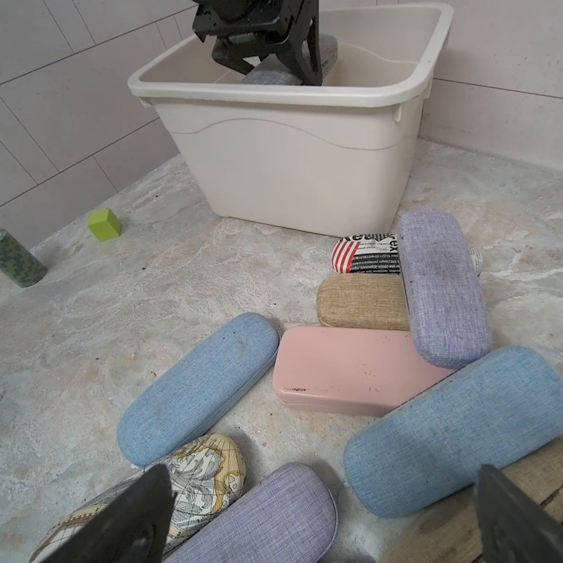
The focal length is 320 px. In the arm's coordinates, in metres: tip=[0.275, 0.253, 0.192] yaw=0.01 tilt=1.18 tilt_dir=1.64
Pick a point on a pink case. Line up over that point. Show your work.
Pink case: pixel (343, 370)
Spot straight below the gripper: (351, 546)
Offset right in the picture ≈ 0.001 m
Offset up in the picture ≈ 0.114 m
Picture right, in the arm's axes = (cos(yaw), sin(yaw)) = (cos(0.01), sin(0.01)) = (1.000, 0.010)
Picture up, in the arm's axes = (-sin(yaw), cos(yaw)) = (-0.010, 1.000)
Move = offset right * picture right + offset up * picture up = 0.001 * (1.000, 0.010) + 0.114 * (-0.010, 1.000) = (0.000, 0.114) m
New position = tip + move = (0.275, 0.253) + (0.000, 0.114) = (0.275, 0.367) m
Length of the move = sqrt(0.000^2 + 0.114^2) = 0.114 m
Already lined up (within 0.02 m)? 0.114 >= 0.02, so no
